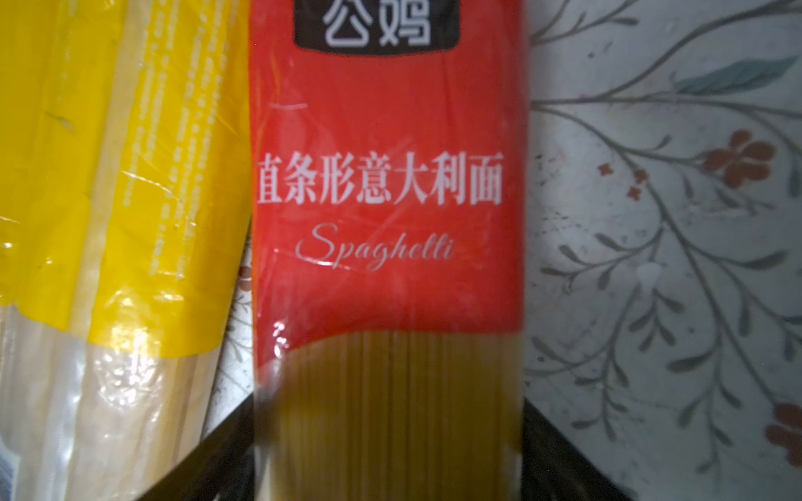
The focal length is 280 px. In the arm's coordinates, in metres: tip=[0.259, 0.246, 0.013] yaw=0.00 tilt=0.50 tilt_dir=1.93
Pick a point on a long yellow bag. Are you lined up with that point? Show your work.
Long yellow bag: at (123, 87)
Where the gripper would land: (390, 406)
Gap right in the picture: about -0.080 m
Gap up in the picture: about 0.095 m
Picture right, in the arm's axes = (cos(yaw), sin(yaw)) = (cos(0.00), sin(0.00)) = (1.000, 0.000)
Picture up, in the arm's axes = (-sin(yaw), cos(yaw)) = (0.000, 1.000)
Move = gap right * picture right + gap up * picture up = -0.080 * (1.000, 0.000) + 0.095 * (0.000, 1.000) = (-0.080, 0.095) m
Goal = tip + move = (0.259, 0.246) + (-0.080, 0.095) = (0.179, 0.341) m
Length of the move = sqrt((-0.080)^2 + 0.095^2) = 0.124 m
Lined up (within 0.02 m)? 0.124 >= 0.02, so no
